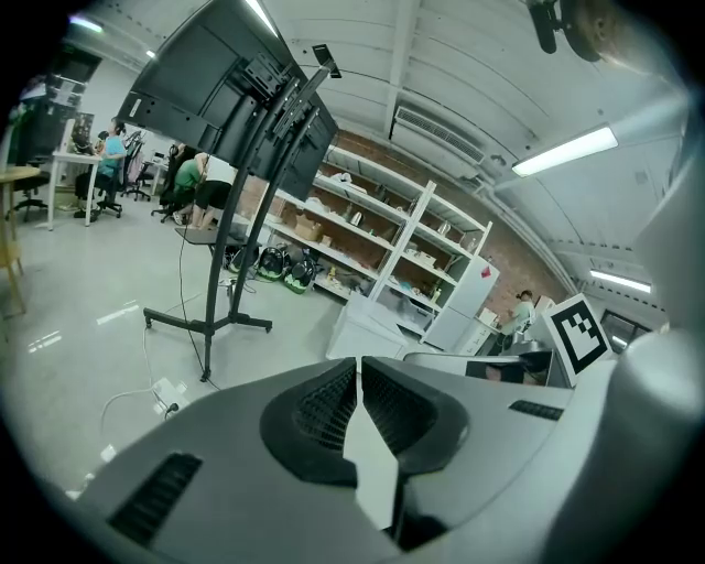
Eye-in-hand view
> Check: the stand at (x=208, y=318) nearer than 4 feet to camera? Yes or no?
yes
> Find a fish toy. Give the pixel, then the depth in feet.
fish toy not found
